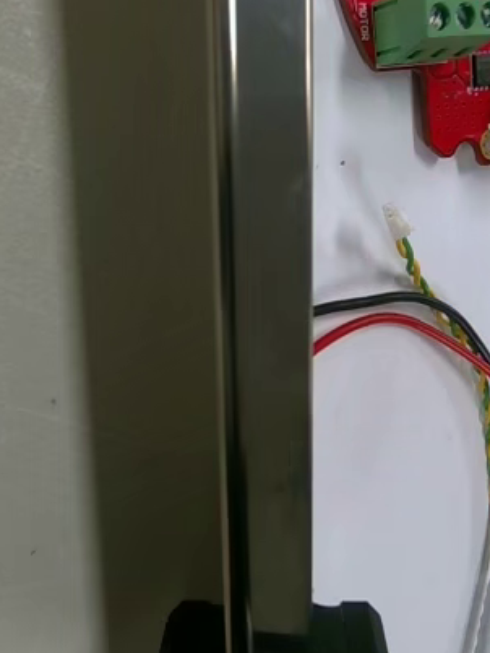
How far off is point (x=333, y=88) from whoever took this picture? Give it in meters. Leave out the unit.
0.107
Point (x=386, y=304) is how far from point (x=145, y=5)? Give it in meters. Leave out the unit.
0.067
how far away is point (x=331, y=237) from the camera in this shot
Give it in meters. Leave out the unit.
0.112
